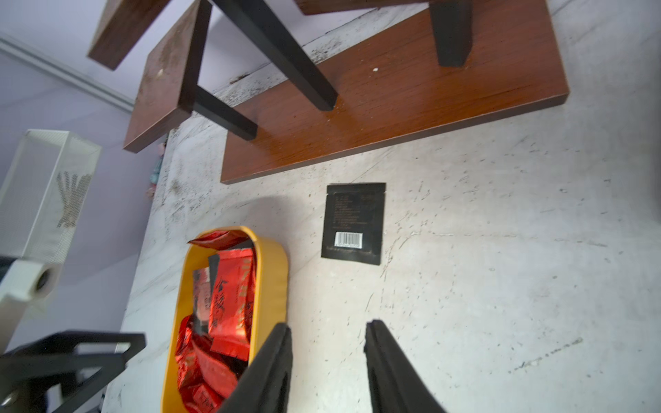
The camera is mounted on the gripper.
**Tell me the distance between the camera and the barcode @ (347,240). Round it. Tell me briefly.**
28 cm.

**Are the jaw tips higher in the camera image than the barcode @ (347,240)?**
No.

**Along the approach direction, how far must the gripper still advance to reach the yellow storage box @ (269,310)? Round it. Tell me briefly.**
Roughly 12 cm ahead of the tips.

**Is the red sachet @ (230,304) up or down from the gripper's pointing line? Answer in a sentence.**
For pointing at the red sachet @ (230,304), the required vertical shift in the gripper's own frame is down.

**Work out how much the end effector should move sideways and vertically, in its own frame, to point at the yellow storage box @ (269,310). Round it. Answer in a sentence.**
The in-plane displacement from the gripper axis to the yellow storage box @ (269,310) amounts to 7 cm to the left and 13 cm down.

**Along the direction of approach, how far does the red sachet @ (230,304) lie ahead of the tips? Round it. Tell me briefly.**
Roughly 12 cm.

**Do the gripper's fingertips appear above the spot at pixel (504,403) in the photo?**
Yes.

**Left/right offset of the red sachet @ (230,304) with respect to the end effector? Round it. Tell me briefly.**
11 cm to the left, approximately.

